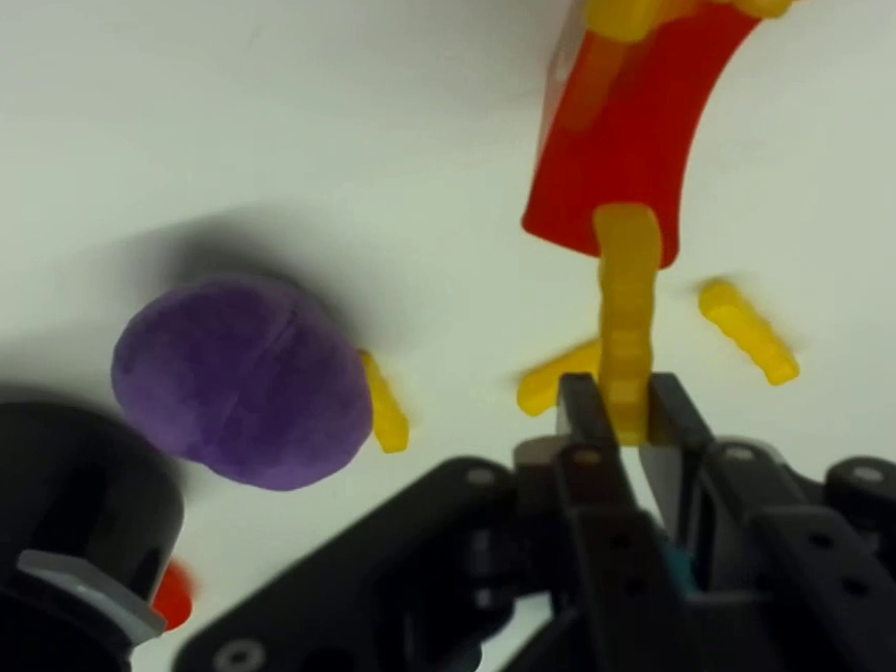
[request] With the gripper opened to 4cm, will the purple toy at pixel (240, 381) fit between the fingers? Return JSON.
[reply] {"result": false}
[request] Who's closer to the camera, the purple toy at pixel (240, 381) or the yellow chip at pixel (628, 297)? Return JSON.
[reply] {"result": "yellow chip"}
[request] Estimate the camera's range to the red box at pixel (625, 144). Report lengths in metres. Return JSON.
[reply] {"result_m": 0.179}
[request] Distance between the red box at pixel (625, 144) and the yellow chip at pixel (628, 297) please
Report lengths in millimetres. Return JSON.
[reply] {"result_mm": 43}
